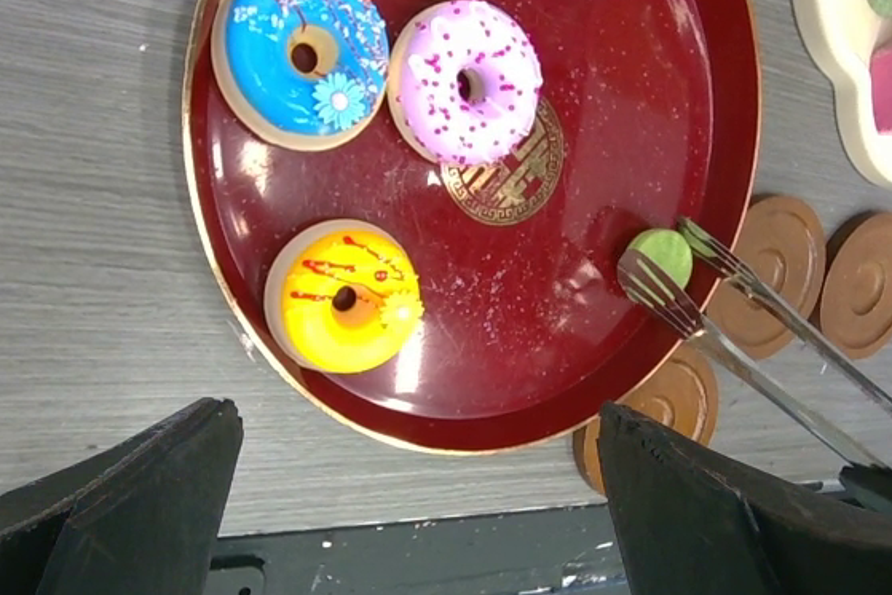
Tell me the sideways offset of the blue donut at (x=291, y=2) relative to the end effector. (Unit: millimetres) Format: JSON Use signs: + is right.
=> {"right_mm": -45}
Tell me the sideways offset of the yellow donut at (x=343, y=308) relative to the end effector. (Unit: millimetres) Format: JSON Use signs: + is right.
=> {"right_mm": -35}
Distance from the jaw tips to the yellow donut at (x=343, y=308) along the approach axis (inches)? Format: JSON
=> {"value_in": 4.6}
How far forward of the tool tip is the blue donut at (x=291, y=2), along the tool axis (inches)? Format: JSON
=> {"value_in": 6.1}
